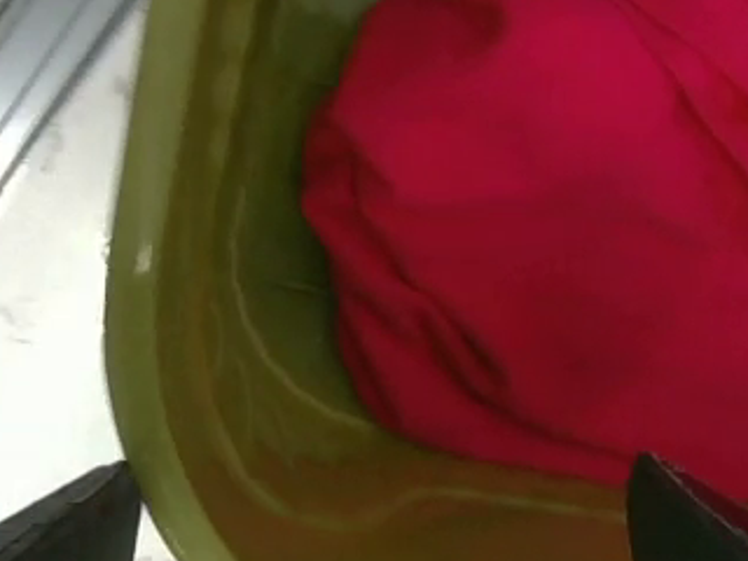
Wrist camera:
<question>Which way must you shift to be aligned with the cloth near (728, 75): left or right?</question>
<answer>right</answer>
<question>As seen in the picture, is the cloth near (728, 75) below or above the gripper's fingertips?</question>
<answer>above</answer>
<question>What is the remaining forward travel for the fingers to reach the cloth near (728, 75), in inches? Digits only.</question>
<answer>6.1</answer>
